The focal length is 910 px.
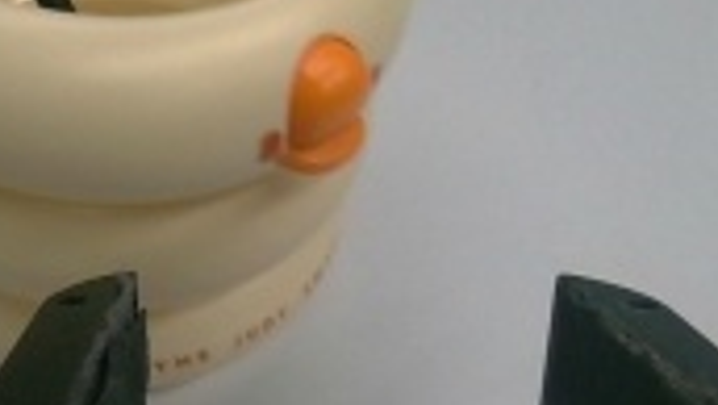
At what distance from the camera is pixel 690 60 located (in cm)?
30.7

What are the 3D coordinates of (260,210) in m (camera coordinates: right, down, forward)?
(-0.017, 0.002, 0.156)

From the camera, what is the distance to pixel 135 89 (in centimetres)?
12.4

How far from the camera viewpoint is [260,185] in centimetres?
15.2

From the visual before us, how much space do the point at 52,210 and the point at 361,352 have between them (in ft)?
0.314

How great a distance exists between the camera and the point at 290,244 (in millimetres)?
172

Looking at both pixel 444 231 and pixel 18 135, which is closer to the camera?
pixel 18 135

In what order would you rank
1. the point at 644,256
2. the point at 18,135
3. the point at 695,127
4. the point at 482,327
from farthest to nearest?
the point at 695,127, the point at 644,256, the point at 482,327, the point at 18,135

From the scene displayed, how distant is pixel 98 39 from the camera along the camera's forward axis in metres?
0.123

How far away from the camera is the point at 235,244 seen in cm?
15.8

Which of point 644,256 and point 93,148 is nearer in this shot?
point 93,148

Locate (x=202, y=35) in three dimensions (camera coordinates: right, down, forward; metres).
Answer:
(-0.022, -0.023, 0.127)

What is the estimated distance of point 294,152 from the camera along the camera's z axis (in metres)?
0.139

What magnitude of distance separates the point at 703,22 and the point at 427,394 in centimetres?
17.9

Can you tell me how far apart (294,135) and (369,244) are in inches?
4.03

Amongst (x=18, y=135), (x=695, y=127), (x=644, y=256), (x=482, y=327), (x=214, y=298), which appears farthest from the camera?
(x=695, y=127)

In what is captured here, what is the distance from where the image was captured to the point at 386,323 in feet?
0.729

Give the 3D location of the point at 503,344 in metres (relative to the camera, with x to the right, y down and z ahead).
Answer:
(0.035, 0.035, 0.225)

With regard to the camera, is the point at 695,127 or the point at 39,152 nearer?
the point at 39,152

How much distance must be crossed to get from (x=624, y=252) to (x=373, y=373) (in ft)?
0.269

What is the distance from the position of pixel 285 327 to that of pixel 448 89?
0.098 m

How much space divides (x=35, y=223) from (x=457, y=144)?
146mm

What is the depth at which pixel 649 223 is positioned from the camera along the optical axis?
0.260 meters
